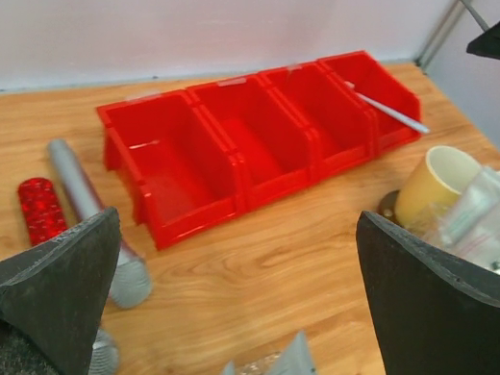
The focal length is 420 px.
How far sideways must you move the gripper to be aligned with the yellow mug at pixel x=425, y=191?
22.1 cm right
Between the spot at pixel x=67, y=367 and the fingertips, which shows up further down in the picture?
The spot at pixel x=67, y=367
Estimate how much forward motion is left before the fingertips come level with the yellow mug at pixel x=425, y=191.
21.4 cm
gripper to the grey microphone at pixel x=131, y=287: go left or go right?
Left
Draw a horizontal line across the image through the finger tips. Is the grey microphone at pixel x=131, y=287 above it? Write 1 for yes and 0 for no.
0
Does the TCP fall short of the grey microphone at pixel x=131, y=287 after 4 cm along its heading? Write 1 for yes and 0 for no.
1
